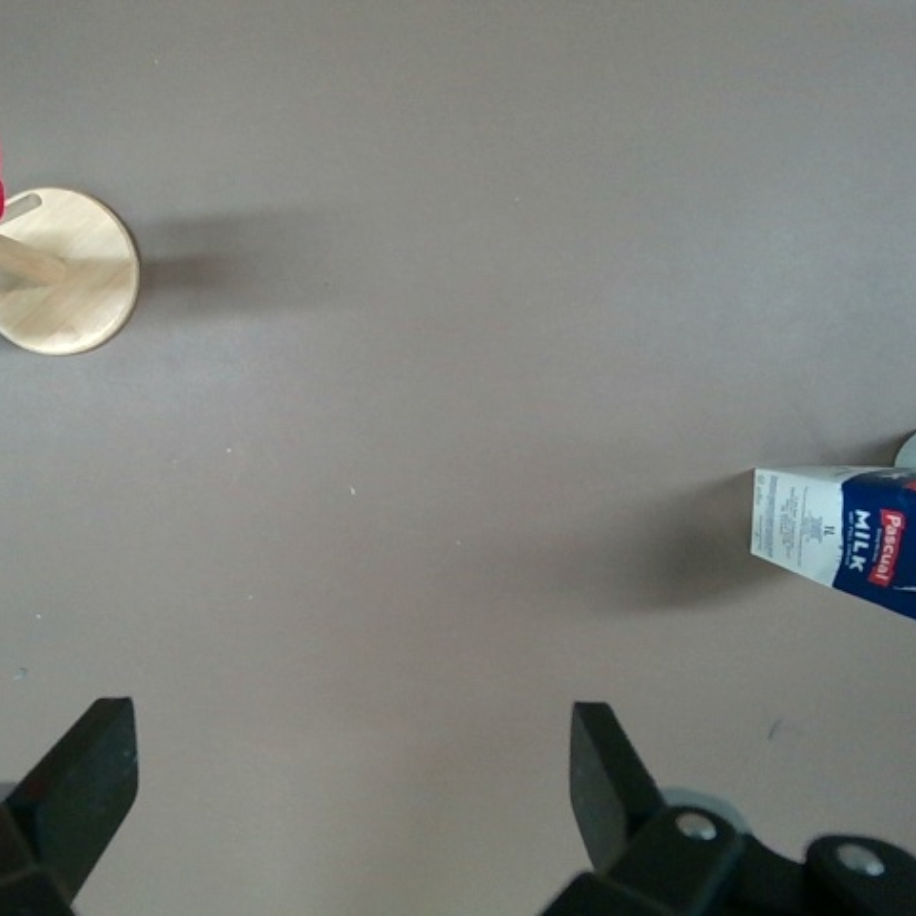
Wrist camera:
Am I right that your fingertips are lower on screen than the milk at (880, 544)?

Yes.

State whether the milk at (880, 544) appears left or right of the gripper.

Pretty sure it's right.

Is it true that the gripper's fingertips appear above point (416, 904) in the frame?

Yes.

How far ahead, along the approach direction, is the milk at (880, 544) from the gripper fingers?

0.287 meters.

